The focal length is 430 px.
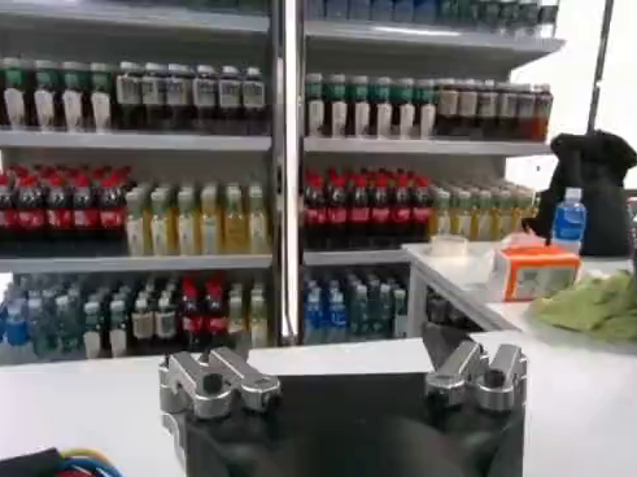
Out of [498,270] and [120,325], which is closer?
[498,270]

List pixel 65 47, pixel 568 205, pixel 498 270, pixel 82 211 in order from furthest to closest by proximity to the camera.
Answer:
pixel 65 47 > pixel 82 211 > pixel 568 205 > pixel 498 270

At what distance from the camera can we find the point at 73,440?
42.2cm

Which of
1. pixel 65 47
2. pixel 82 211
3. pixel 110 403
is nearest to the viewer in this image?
pixel 110 403

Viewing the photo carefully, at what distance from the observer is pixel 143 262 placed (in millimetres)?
1293

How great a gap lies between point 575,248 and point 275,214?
773 millimetres

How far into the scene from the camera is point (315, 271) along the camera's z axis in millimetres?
1605

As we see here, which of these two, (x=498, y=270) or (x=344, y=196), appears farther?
(x=344, y=196)

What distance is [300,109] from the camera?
119.8cm

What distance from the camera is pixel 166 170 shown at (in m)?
1.601

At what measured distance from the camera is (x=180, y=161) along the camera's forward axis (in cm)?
160.3

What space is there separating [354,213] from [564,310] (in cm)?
78.9

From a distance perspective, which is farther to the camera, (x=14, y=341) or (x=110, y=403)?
(x=14, y=341)

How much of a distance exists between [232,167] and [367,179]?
1.759 feet

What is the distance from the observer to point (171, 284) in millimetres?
1492

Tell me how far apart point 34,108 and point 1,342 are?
27.80 inches

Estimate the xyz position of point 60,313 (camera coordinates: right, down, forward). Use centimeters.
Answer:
(-77.9, 22.5, 130.3)

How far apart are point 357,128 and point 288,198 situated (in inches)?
14.38

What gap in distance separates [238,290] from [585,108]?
1.834m

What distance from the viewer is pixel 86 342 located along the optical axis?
1.327 meters

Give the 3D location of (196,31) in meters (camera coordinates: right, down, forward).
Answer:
(-0.367, -0.623, 1.309)

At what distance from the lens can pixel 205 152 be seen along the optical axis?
1613mm

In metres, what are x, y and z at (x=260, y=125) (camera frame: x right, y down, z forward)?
(-0.182, -0.354, 1.353)
